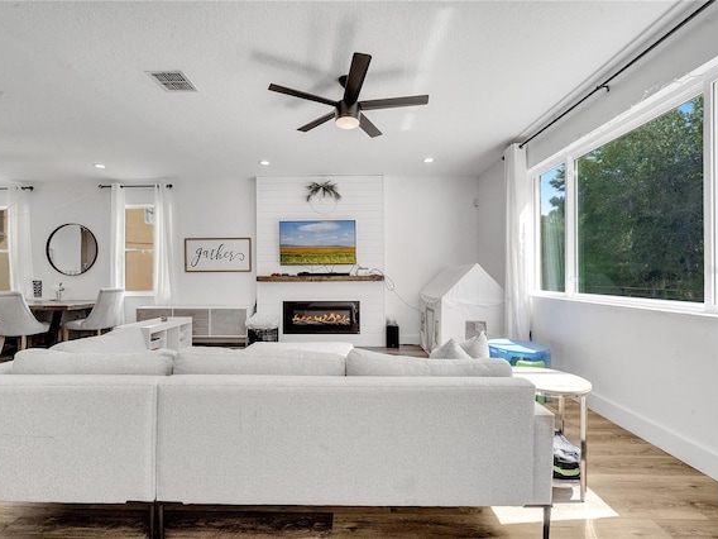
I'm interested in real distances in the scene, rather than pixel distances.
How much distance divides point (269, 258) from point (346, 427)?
4181 mm

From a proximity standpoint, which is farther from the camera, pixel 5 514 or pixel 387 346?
pixel 387 346

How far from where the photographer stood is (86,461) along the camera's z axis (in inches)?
54.3

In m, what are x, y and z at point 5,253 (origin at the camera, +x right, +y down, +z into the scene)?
(-5.80, -0.26, 5.54)

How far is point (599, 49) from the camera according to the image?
2.32 metres

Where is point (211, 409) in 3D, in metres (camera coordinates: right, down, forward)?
(-0.59, 0.56, 1.38)

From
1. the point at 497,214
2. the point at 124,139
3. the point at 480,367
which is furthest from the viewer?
the point at 497,214

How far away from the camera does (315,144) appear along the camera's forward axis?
13.0 ft

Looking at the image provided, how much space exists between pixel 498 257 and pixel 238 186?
3.98 metres

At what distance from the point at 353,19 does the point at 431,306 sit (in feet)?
10.8

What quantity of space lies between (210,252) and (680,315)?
543 centimetres

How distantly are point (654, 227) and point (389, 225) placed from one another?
3.34 m

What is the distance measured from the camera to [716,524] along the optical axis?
1607mm

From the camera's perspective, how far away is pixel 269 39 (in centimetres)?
214

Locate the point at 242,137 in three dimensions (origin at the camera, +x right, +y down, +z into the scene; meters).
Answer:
(-1.26, -1.42, 3.72)

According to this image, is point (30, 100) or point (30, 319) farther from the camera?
point (30, 319)

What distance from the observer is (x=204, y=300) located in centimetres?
546

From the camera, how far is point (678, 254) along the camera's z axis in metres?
2.35

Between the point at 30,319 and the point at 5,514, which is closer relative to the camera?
the point at 5,514

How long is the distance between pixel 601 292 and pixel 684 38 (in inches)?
71.6

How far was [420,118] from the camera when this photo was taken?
3.30 m

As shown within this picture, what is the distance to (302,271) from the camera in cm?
526

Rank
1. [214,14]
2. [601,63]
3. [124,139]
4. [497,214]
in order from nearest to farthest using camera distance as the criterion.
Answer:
[214,14]
[601,63]
[124,139]
[497,214]
